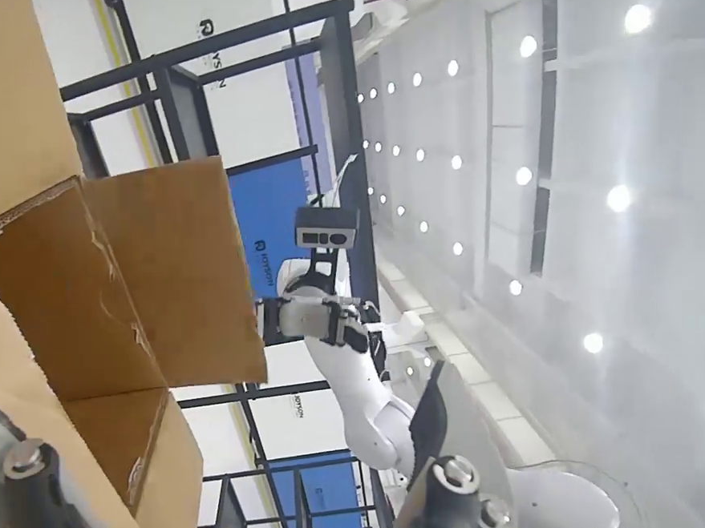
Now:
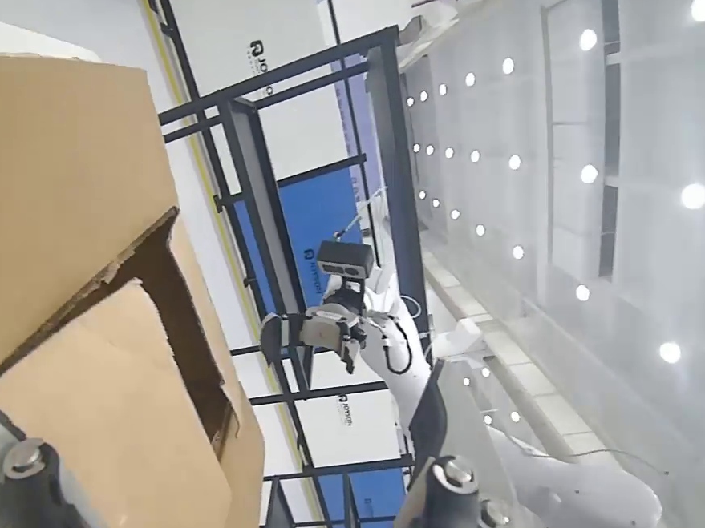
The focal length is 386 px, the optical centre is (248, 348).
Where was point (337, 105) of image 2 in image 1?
[289, 94]
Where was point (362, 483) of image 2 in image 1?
[314, 478]
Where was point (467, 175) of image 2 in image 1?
[412, 173]
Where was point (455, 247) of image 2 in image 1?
[400, 243]
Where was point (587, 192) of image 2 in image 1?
[521, 193]
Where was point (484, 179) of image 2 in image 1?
[427, 177]
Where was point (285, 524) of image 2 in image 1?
[236, 522]
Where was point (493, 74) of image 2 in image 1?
[439, 75]
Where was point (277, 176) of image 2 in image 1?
[226, 162]
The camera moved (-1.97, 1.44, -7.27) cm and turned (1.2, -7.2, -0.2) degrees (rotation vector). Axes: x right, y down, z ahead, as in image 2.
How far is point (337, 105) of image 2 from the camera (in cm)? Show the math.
Same point in image 1: (289, 94)
Lens distortion: small
With the camera's turn undone = (289, 94) rotated by (-1.2, 7.2, 0.2) degrees = (339, 100)
Shift in y = 100 - 105 = -5 px, too small to triangulate
Estimated depth: about 257.0 cm
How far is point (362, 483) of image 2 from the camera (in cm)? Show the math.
Same point in image 1: (314, 478)
Lens distortion: small
With the camera's turn undone = (314, 478) rotated by (-1.2, 7.2, 0.2) degrees = (366, 491)
Shift in y = 491 - 483 = 8 px, too small to triangulate
Estimated depth: about 331.1 cm
